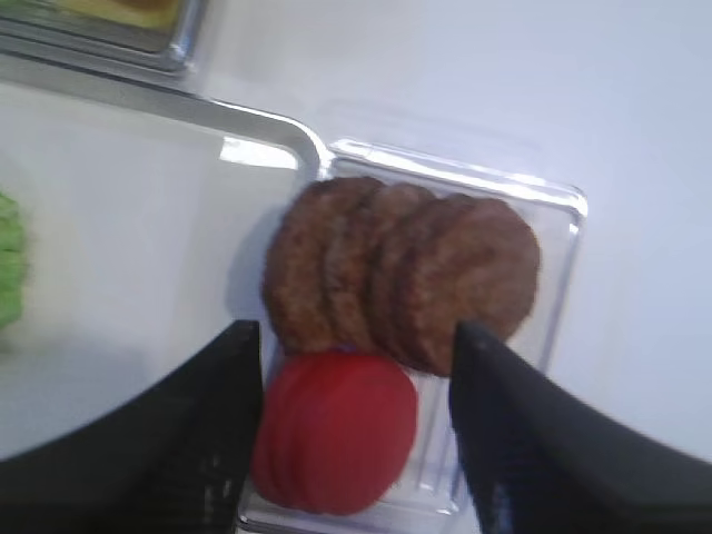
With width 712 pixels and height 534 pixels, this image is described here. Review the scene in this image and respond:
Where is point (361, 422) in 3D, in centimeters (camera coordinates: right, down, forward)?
(0.1, 8.2, 26.0)

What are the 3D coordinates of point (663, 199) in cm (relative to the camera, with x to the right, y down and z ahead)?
(17.9, -3.0, 32.3)

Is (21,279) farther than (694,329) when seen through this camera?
No

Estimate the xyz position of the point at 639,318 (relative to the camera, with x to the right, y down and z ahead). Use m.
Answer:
(0.164, 0.040, 0.320)

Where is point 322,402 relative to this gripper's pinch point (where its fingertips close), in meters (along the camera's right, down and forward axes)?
(-0.017, 0.045, 0.128)

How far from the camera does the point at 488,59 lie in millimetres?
320

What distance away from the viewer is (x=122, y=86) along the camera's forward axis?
0.285m

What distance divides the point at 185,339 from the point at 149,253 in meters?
0.052

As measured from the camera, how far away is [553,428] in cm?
7.4

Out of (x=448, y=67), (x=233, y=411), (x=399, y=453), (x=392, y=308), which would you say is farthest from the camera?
(x=448, y=67)

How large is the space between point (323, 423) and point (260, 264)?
100 mm

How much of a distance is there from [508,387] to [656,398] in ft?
0.929

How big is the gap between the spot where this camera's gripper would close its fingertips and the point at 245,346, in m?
0.029

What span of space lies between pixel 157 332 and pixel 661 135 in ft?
1.026

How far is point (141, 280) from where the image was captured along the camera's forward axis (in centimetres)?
30.3

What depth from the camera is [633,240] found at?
0.321 m

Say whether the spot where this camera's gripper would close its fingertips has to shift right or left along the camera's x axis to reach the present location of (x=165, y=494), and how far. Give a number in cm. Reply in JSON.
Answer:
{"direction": "left", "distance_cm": 2.3}

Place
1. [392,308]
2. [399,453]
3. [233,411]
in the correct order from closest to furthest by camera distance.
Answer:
[233,411] → [392,308] → [399,453]

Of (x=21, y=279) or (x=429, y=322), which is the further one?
(x=21, y=279)

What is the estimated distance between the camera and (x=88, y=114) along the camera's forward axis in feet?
0.999

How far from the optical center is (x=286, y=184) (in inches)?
12.16

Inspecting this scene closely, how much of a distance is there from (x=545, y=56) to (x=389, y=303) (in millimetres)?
183

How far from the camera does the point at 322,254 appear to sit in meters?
0.247

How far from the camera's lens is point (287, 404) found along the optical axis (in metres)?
0.250

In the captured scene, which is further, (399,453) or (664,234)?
(664,234)

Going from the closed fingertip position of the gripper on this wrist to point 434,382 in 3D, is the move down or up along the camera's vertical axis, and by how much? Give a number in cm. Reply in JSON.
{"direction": "down", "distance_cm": 5.1}

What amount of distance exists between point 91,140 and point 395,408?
0.221 m
